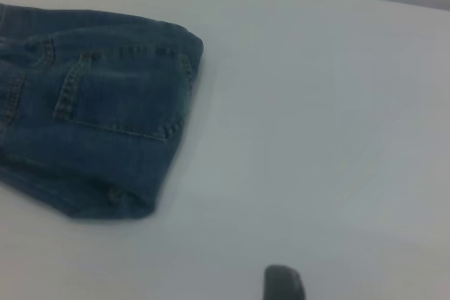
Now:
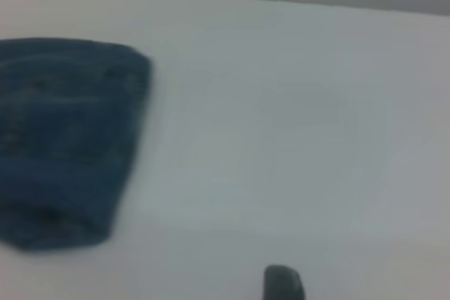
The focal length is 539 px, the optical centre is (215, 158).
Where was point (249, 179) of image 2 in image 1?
[294, 166]
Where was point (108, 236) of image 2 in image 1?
[153, 212]
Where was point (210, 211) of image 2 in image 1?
[254, 195]
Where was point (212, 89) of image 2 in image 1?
[261, 74]
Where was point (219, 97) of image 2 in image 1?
[267, 82]
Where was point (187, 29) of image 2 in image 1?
[238, 12]
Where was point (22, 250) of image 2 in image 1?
[70, 218]
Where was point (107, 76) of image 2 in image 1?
[158, 53]
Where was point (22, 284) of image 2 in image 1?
[69, 251]
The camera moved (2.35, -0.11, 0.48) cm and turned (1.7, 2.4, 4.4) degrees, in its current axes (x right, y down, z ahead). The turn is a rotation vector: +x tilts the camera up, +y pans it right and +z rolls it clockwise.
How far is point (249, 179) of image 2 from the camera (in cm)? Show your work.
In image 1: (294, 166)
Lens distortion: small
Corrected for the turn = (294, 166) rotated by (-1.7, -2.4, -4.4) degrees = (272, 177)
Parallax in x = 272 - 249 = 23 px
Pixels from centre = 272 - 215 = 57 px
Depth = (focal length * move right - pixels from centre * move ahead) / parallax = (539 * 2.35 - 57 * 0.48) / 23 = (1266.65 - 27.36) / 23 = 1239.29 / 23 = 53.9 cm
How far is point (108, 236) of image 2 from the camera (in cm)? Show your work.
In image 1: (153, 212)
Lens distortion: small
Corrected for the turn = (153, 212) rotated by (-1.7, -2.4, -4.4) degrees = (135, 234)
Parallax in x = 135 - 108 = 27 px
Pixels from centre = 135 - 215 = -80 px
Depth = (focal length * move right - pixels from centre * move ahead) / parallax = (539 * 2.35 - (-80) * 0.48) / 27 = (1266.65 - (-38.4)) / 27 = 1305.05 / 27 = 48.3 cm
